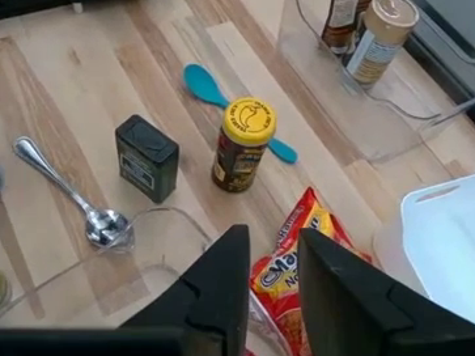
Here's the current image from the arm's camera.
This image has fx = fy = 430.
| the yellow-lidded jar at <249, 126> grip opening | 4 cm |
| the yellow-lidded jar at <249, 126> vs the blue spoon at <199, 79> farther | The blue spoon |
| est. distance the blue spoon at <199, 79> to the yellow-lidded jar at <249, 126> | 17 cm |
